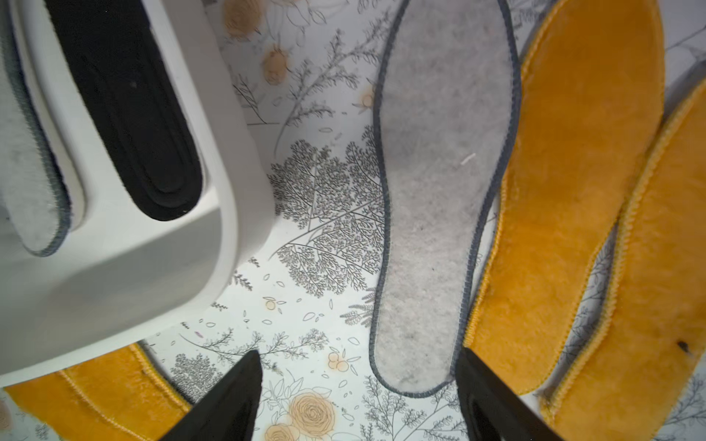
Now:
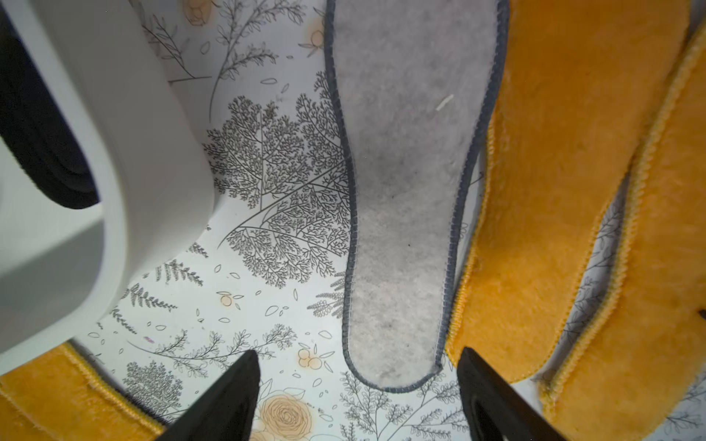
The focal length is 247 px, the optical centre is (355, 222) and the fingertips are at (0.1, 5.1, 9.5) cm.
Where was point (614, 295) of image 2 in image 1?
[606, 323]
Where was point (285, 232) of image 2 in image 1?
[327, 250]
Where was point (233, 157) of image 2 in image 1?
[290, 186]
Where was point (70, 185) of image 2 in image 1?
[157, 201]
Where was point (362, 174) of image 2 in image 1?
[397, 209]
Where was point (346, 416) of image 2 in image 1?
[366, 416]
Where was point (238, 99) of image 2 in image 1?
[299, 141]
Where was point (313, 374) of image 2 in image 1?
[340, 376]
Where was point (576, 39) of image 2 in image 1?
[573, 119]
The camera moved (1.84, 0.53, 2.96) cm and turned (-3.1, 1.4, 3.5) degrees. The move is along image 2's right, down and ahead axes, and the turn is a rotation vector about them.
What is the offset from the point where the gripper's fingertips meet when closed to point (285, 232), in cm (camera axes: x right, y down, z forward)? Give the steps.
Match in image 1: (327, 250)
Lens distortion: small
Without the rotation = (327, 250) rotated by (3.1, -1.4, -3.5) degrees = (322, 238)
Disparity in x = 322 - 285 = 37 px
Pixels from centre = 322 - 355 = -33 px
Depth = (focal length · move right - pixels from centre · move ahead) / disparity = (247 · 1.84 - (-33) · 2.96) / 37 = (454.48 - (-97.68)) / 37 = 552.16 / 37 = 14.9 cm
Right of the camera = (x - centre x) · depth / focal length = (285 - 355) · 14.9 / 247 = -4.2 cm
Down from the camera = (y - centre y) · depth / focal length = (232 - 222) · 14.9 / 247 = 0.6 cm
From the fingertips = (right, down, depth) - fingertips = (-4.2, 0.6, 14.9) - (0.1, 5.1, 9.5) = (-4.3, -4.5, 5.4) cm
If I closed now, would that point be between the fingertips? no
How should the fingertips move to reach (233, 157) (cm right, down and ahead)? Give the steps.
Match in image 1: (290, 186)
Lens distortion: small
Without the rotation = (290, 186) rotated by (3.1, -1.4, -3.5) degrees = (280, 176)
Disparity in x = 280 - 233 = 47 px
Pixels from centre = 280 - 355 = -75 px
Depth = (focal length · move right - pixels from centre · move ahead) / disparity = (247 · 1.84 - (-75) · 2.96) / 47 = (454.48 - (-222)) / 47 = 676.48 / 47 = 14.4 cm
Right of the camera ≈ -7.2 cm
Down from the camera ≈ -3.5 cm
From the fingertips = (right, down, depth) - fingertips = (-7.2, -3.5, 14.4) - (0.1, 5.1, 9.5) = (-7.3, -8.6, 4.9) cm
If I closed now, would that point be between the fingertips? no
